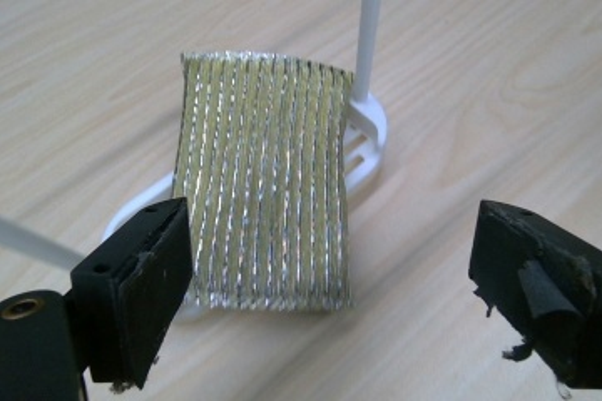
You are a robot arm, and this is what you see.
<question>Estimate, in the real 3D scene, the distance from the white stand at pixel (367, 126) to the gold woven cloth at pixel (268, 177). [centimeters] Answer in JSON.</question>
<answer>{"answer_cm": 6.5}</answer>
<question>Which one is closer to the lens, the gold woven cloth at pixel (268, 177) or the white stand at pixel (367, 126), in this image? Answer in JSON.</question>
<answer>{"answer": "gold woven cloth"}</answer>
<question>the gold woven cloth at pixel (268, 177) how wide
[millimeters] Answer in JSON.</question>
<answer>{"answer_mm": 80}</answer>
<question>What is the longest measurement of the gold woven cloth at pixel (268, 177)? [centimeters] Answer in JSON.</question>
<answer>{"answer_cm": 12.1}</answer>
